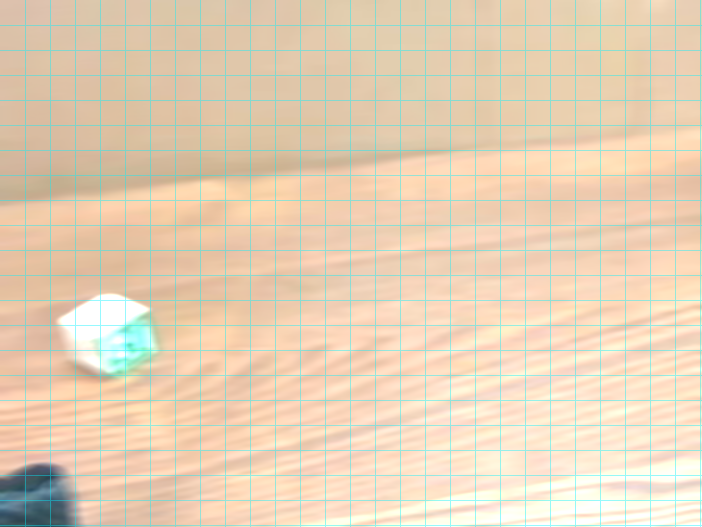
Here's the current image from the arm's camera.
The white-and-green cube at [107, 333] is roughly 1.7 in across.
